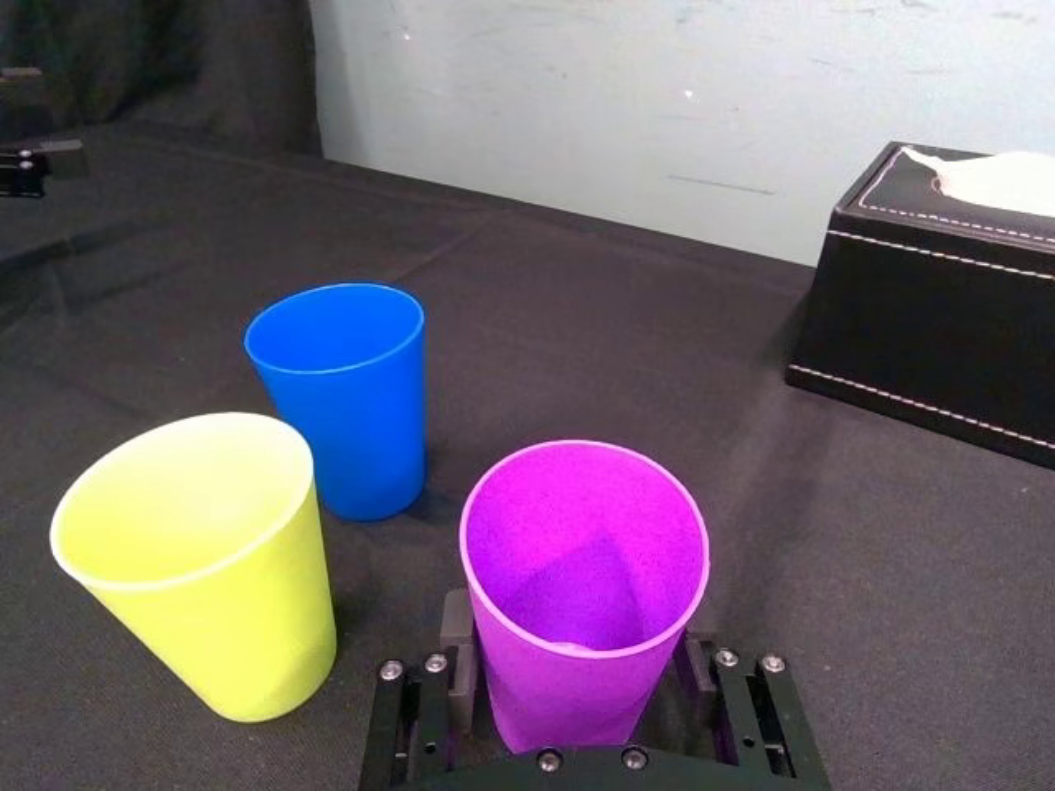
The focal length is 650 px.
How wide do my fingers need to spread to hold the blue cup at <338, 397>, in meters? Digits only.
0.054

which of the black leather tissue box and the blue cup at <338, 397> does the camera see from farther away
black leather tissue box

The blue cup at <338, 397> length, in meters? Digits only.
0.092

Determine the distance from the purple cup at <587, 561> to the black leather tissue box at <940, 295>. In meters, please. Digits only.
0.206

